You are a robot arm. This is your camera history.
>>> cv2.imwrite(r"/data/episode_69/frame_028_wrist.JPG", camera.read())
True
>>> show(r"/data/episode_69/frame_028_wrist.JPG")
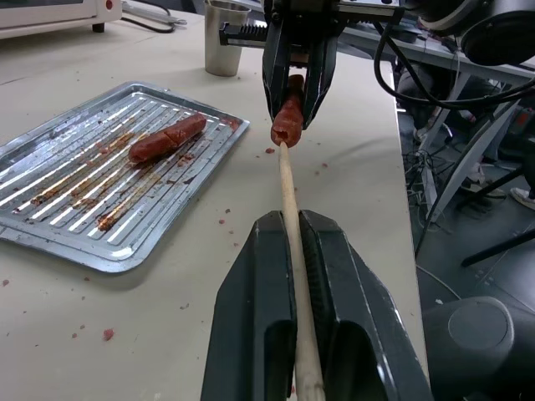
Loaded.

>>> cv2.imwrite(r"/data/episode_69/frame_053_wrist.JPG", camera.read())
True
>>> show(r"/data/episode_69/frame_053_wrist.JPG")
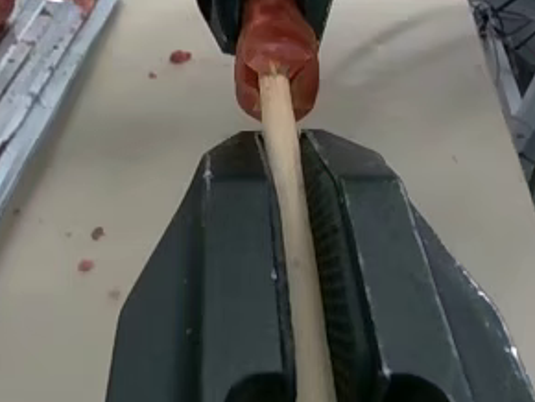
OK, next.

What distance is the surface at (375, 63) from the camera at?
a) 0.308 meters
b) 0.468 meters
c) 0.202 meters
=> a
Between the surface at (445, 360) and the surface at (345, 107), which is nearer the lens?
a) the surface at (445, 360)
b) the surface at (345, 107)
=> a
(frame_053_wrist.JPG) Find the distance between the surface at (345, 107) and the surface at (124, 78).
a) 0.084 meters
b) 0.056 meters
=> a
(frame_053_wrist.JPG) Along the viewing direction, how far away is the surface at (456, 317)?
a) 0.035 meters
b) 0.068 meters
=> b
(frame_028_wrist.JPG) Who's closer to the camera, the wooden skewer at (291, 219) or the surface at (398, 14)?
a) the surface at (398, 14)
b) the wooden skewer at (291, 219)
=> b
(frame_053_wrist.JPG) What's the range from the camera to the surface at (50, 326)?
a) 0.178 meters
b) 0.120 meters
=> a
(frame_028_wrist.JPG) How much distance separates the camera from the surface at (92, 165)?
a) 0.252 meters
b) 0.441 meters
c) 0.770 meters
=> a
